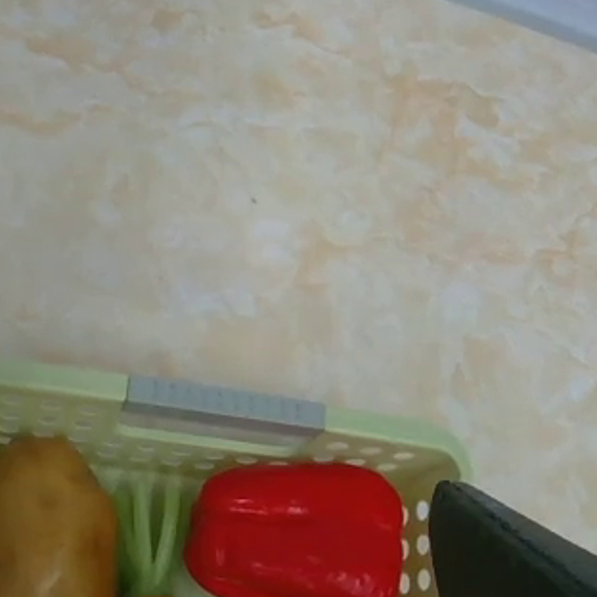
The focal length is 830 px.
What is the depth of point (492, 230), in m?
0.487
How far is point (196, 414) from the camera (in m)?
0.320
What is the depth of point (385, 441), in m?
0.334
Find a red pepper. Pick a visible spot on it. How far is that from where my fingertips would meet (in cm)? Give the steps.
Where the fingertips would meet: pixel (185, 504), depth ≈ 14.9 cm
Red pepper: pixel (293, 553), depth ≈ 32.6 cm
Forward = object depth - fingertip depth = 32.6 - 14.9 = 17.7 cm
Right of the fingertips ≈ 4.2 cm
Down from the fingertips ≈ 4.3 cm
Straight-line distance = √(forward² + right² + down²) = √(17.7² + 4.2² + 4.3²) = 18.7 cm
